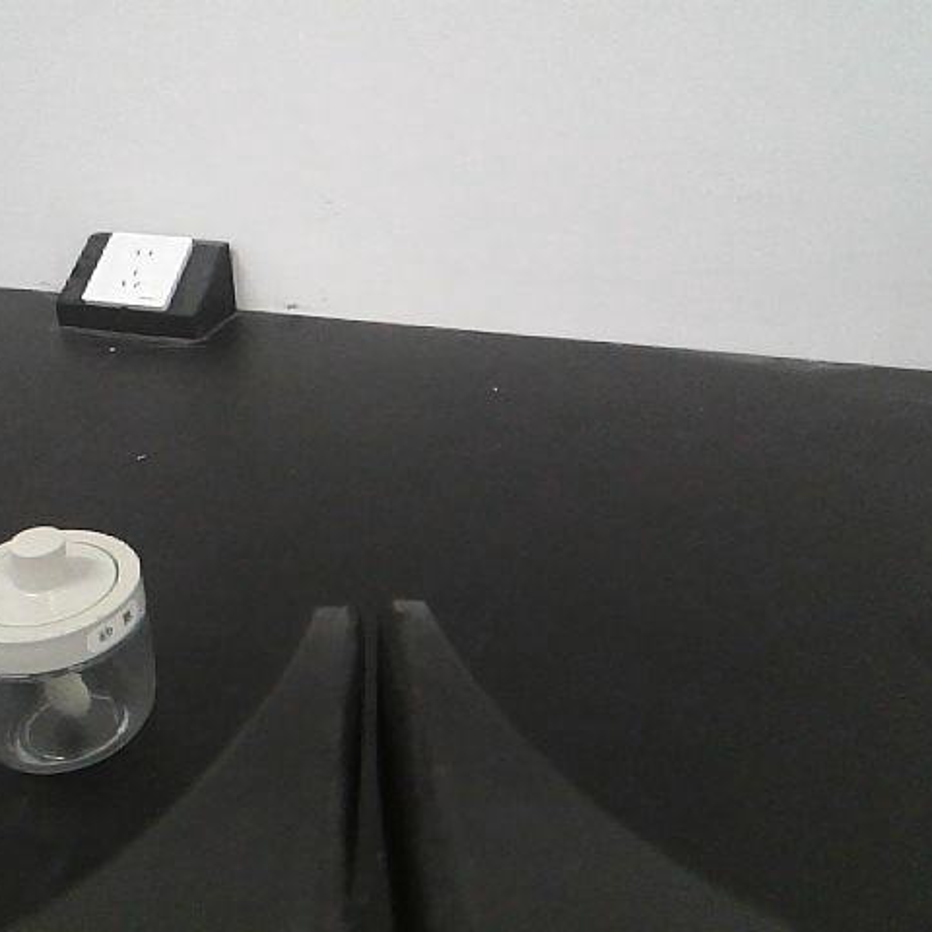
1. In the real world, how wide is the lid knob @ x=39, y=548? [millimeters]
22 millimeters
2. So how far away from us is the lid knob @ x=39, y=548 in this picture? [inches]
15.8 inches
